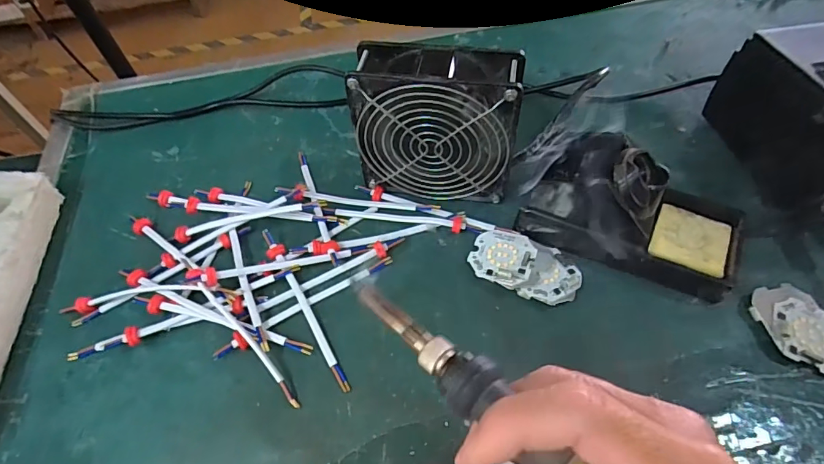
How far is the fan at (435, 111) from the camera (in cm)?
35.3
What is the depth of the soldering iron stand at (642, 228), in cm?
33.1
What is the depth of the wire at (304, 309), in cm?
32.6
